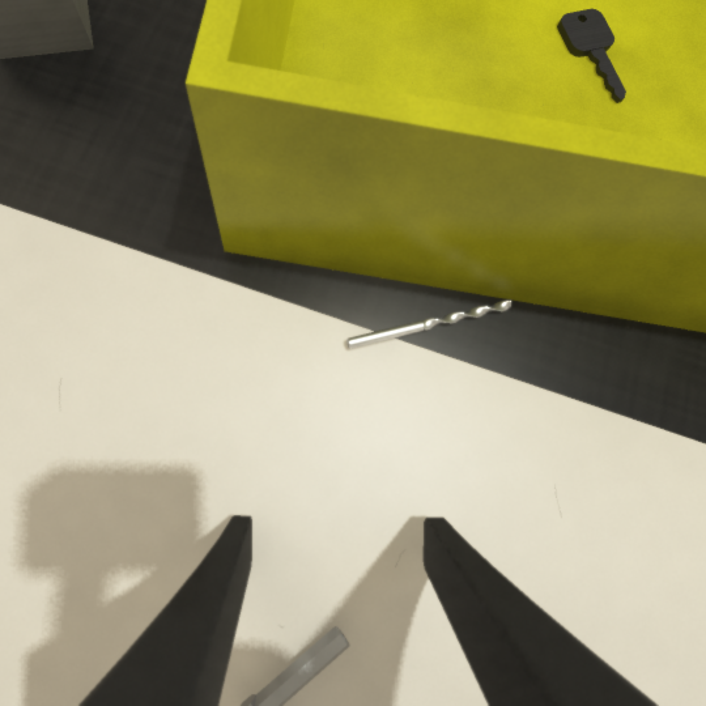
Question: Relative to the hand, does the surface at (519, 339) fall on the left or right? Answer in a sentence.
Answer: For alignment with the surface at (519, 339), the direction of travel is right.

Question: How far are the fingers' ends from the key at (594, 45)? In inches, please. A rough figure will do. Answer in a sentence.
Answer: Measured from the fingertips, the key at (594, 45) is 9 in away.

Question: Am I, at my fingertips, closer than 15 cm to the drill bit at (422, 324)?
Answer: yes

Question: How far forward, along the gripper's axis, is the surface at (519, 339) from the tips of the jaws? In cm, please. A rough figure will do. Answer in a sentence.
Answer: The fingertips would come level with the surface at (519, 339) after a forward move of 3 cm.

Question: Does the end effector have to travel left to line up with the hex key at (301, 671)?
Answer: yes

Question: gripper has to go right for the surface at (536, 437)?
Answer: yes

